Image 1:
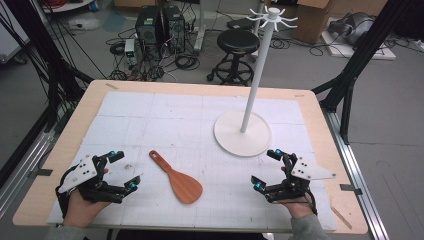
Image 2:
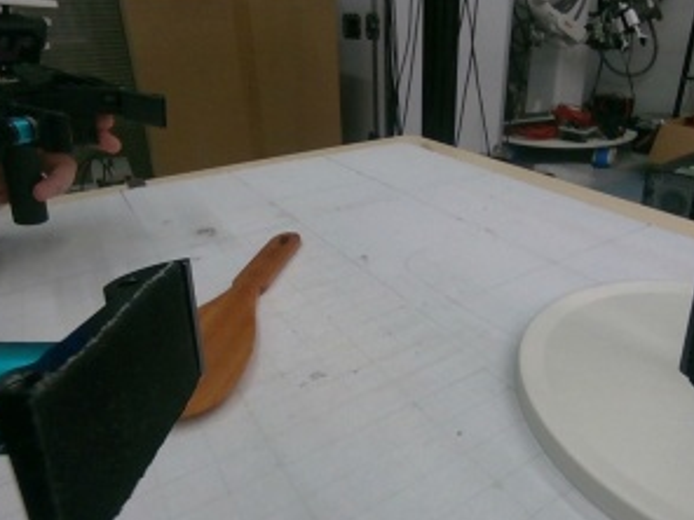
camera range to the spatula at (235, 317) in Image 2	33 cm
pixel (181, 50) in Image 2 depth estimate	159 cm
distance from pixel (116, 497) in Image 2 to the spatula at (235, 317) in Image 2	26 cm
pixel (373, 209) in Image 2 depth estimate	50 cm
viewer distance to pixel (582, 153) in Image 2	279 cm
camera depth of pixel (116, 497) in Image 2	7 cm
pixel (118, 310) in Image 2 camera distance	7 cm
